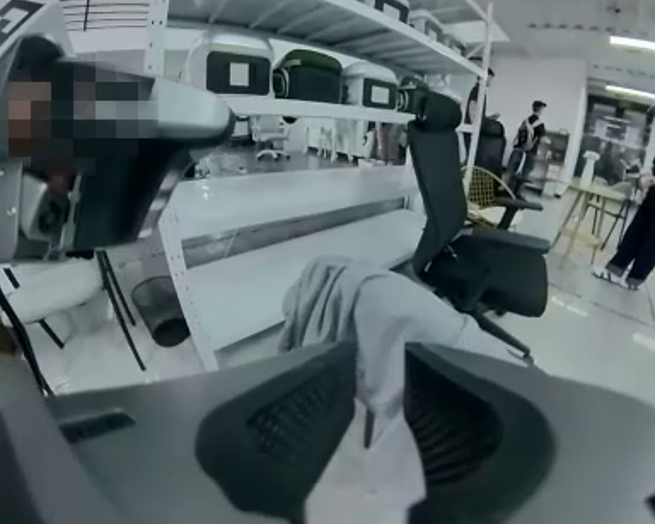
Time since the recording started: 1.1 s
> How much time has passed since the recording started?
1.1 seconds
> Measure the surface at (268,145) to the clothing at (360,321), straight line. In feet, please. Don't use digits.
fourteen feet
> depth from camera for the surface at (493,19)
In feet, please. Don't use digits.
seven feet
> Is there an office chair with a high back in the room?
Yes, a black office chair with a high back stands near the shelves.
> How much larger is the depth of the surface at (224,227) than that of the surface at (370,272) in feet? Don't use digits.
two feet
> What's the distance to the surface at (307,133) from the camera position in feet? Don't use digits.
fifteen feet
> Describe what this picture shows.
A grey cloth hangs between two dark gripper fingers in a bright room with white metal shelves, chairs, tables and a few people in the background.
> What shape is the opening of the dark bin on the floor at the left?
The bin's opening is round.
